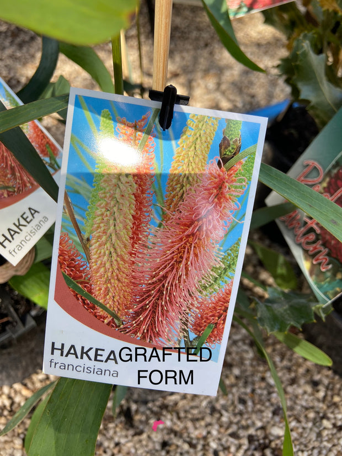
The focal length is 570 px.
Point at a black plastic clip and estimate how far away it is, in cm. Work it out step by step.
Position in the image: (167, 104)
Opposite edges: (164, 131), (170, 85)
Span in pixels = √((170 − 164)² + (131 − 85)²) = 46 px
Real span ≈ 2.1 cm
Depth = focal length × real span / span in pixels = 570 × 2.1 / 46 = 26.0 cm
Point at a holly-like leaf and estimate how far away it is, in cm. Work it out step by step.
Position in the image: (284, 310)
Opposite edges: (256, 313), (314, 306)
Span in pixels = √((314 − 256)² + (313 − 306)²) = 58 px
Real span ≈ 3.9 cm
Depth = focal length × real span / span in pixels = 570 × 3.9 / 58 = 38.3 cm
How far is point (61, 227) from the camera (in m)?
0.279
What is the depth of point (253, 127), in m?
0.275
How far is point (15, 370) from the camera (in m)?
0.409
